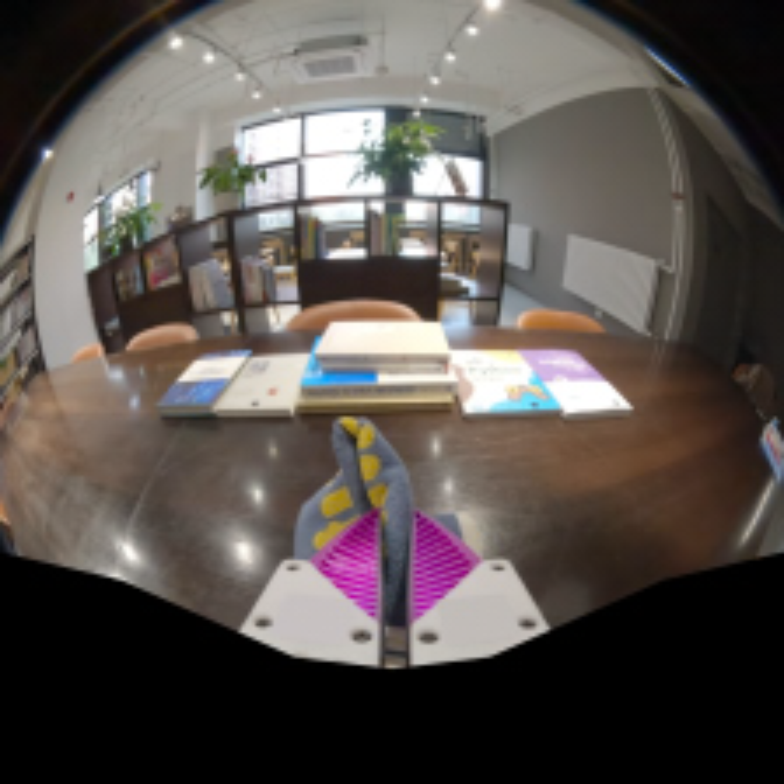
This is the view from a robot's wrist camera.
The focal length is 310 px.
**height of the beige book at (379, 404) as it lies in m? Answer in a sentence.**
It's 0.024 m tall.

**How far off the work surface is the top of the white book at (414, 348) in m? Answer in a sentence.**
Its top is 0.087 m up.

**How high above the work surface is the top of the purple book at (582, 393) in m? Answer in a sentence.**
Its top is 0.017 m up.

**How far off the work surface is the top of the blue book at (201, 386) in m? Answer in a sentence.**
It reaches 0.030 m.

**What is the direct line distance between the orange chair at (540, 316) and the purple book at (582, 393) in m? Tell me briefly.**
Estimated: 0.461 m.

